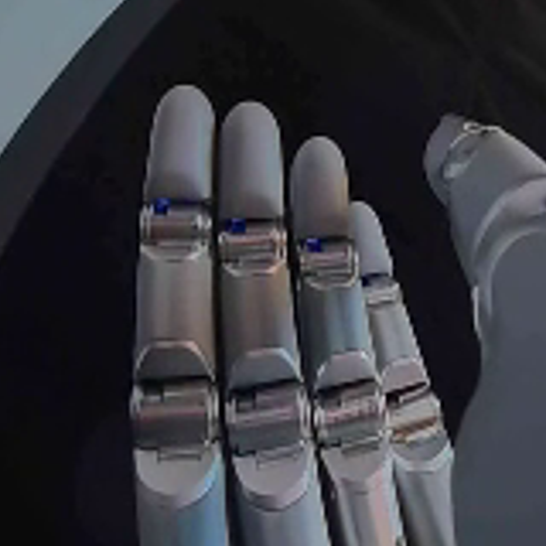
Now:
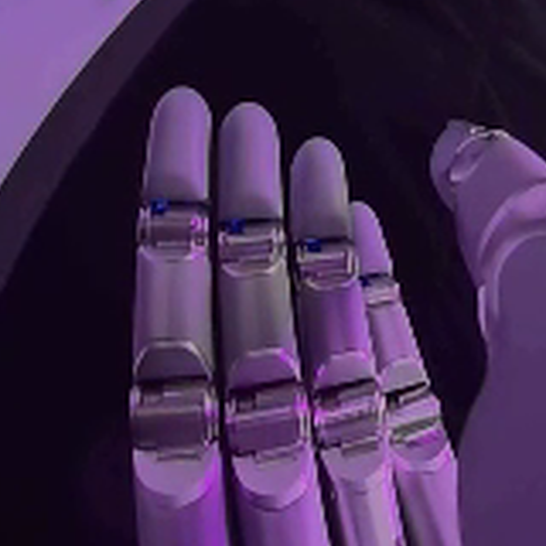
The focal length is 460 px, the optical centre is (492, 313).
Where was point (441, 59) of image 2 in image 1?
[436, 60]
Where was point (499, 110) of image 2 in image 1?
[493, 108]
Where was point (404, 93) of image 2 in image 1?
[397, 93]
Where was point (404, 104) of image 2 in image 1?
[397, 104]
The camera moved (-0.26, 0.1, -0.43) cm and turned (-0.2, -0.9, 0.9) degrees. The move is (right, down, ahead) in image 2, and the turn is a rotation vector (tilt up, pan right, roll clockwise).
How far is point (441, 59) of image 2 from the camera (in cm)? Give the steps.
In image 1: (436, 60)
Lens distortion: too large to triangulate
Depth by eye ~ 74.1 cm
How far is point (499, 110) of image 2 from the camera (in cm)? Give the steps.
In image 1: (493, 108)
Lens distortion: too large to triangulate
Depth by eye ~ 77.5 cm
